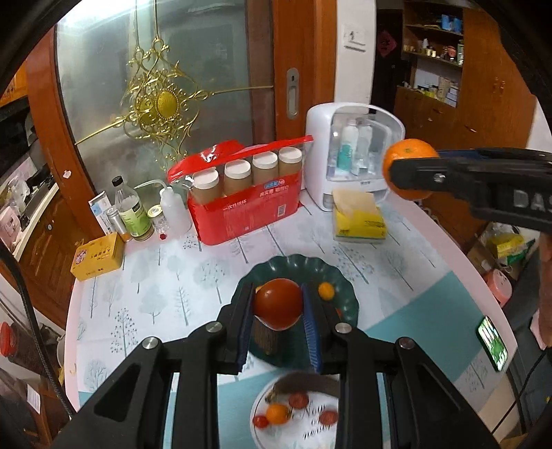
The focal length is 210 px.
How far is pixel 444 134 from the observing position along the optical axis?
1250 millimetres

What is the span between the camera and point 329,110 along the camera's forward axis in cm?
42.1

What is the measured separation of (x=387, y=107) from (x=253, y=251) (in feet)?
7.190

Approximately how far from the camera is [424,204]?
1.755m

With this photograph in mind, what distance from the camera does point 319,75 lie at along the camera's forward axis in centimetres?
47.4

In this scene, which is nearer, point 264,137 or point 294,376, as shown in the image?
point 294,376

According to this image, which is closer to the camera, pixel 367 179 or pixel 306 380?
pixel 306 380

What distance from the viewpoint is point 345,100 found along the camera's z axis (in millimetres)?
555

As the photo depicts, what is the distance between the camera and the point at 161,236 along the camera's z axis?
0.532 meters

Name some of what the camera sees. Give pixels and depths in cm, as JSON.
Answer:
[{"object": "small yellow fruit", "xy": [326, 290], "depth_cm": 39.1}, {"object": "green plate", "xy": [296, 269], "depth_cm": 44.8}, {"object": "white plate", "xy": [262, 407], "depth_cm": 26.4}, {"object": "red tomato", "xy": [277, 304], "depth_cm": 10.3}]

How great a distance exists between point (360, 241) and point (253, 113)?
469 millimetres

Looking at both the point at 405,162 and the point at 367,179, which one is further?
the point at 367,179

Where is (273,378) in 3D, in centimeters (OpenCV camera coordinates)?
(-0.2, 24.7, 30.3)

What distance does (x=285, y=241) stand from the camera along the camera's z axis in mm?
525

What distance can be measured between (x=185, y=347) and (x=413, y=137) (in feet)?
7.578

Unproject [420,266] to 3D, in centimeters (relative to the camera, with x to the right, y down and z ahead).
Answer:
(37.4, 8.4, 44.9)

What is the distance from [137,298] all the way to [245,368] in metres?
0.296

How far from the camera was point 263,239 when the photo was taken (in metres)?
0.529
